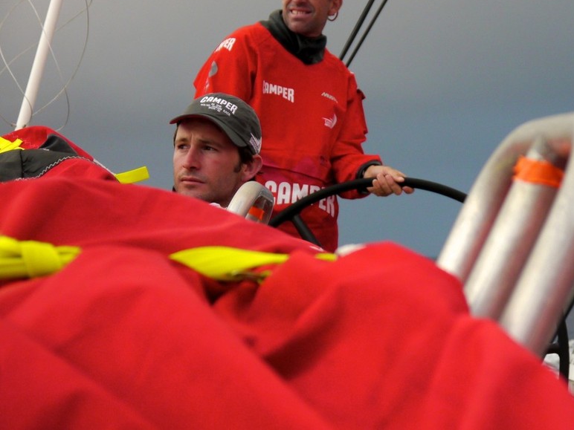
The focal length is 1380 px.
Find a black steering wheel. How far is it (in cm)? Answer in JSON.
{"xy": [413, 183], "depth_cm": 351.5}
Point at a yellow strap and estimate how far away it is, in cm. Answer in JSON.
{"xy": [230, 260], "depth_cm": 209.6}
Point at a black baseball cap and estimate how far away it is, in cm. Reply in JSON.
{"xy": [227, 118], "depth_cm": 339.5}
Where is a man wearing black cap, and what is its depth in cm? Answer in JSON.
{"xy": [300, 99], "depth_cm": 440.4}
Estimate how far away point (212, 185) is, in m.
3.386
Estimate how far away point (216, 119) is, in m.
3.362
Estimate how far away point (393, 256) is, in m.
1.977
